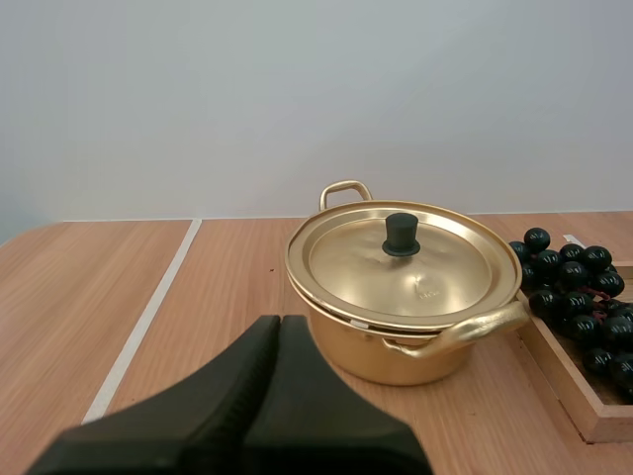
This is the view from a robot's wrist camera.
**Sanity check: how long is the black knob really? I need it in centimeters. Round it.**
about 3 centimeters

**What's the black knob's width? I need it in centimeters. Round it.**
about 2 centimeters

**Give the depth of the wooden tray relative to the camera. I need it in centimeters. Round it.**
about 22 centimeters

